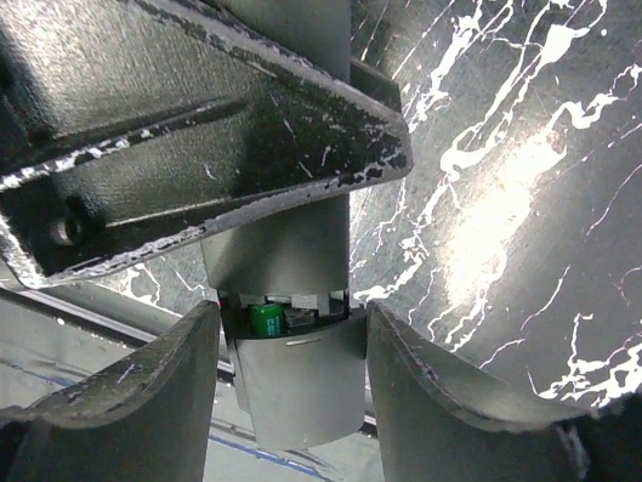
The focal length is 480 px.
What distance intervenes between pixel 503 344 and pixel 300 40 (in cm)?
30.1

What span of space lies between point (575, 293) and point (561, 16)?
0.557 ft

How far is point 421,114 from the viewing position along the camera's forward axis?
0.271 metres

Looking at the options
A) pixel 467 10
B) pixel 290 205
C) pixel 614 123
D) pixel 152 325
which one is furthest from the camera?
pixel 152 325

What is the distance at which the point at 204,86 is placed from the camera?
0.087m

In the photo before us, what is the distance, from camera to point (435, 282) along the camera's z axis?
0.317 metres

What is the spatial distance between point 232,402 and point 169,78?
0.327m

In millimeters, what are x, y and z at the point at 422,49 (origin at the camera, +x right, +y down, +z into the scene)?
(54, -102, 256)

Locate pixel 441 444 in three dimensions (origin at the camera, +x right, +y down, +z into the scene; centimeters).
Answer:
(1.9, 3.2, 7.3)

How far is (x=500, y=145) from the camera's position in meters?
0.277

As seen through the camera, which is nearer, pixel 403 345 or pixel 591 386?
pixel 403 345

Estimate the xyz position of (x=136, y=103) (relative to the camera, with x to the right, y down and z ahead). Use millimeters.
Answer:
(-35, -26, 89)

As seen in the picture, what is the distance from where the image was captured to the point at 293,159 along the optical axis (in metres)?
0.096

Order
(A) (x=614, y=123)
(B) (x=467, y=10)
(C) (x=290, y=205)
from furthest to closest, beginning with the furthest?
(A) (x=614, y=123) → (B) (x=467, y=10) → (C) (x=290, y=205)

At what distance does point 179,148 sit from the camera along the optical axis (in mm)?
94

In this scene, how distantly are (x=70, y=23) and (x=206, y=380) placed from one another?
0.086 m

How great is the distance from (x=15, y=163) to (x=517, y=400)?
97mm

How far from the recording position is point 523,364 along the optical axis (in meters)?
0.344

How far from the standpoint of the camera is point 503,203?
0.958 ft

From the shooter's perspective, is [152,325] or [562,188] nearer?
[562,188]

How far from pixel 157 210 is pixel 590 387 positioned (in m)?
0.359

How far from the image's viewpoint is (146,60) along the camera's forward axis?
0.084 metres

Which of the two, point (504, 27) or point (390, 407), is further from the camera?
point (504, 27)
